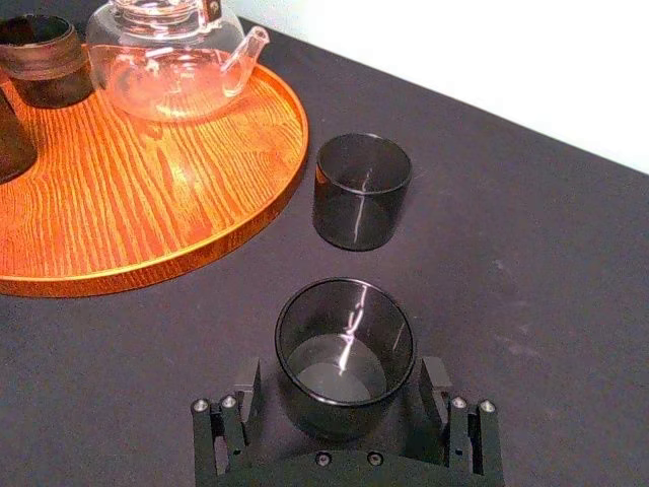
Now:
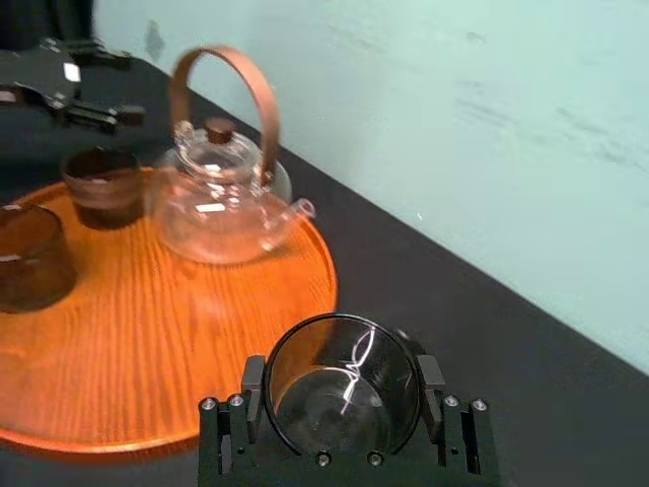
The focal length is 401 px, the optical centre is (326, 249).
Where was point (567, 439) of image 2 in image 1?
[548, 223]
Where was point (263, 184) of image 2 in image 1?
[209, 18]
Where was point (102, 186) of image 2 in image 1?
[37, 50]
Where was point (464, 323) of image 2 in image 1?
[442, 144]
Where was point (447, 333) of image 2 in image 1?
[425, 154]
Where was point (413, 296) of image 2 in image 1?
[387, 128]
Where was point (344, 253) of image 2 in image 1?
[312, 99]
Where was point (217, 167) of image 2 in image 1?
[156, 5]
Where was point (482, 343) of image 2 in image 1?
[460, 158]
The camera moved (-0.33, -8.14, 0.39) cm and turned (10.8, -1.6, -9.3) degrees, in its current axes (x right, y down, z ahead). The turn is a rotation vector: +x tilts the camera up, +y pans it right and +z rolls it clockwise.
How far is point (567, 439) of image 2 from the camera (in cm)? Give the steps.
Same point in image 1: (548, 223)
Lens distortion: small
Without the rotation = (548, 223) rotated by (-10.8, 1.6, 9.3) degrees = (561, 337)
Disparity in y = 337 - 439 = -102 px
Pixels from centre = 337 - 249 = 88 px
Depth = (focal length × move down - pixels from centre × move ahead) / disparity = (401 × (-8.14) - 88 × 0.39) / (-102) = (-3264.14 - 34.32) / (-102) = -3298.46 / (-102) = 32.3 cm
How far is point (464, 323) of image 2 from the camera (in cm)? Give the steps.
Same point in image 1: (442, 144)
Lens distortion: small
Without the rotation = (442, 144) rotated by (-10.8, 1.6, 9.3) degrees = (460, 241)
Disparity in y = 241 - 323 = -82 px
Pixels from centre = 241 - 249 = -8 px
Depth = (focal length × move down - pixels from centre × move ahead) / disparity = (401 × (-8.14) - (-8) × 0.39) / (-82) = (-3264.14 - (-3.12)) / (-82) = -3261.02 / (-82) = 39.8 cm
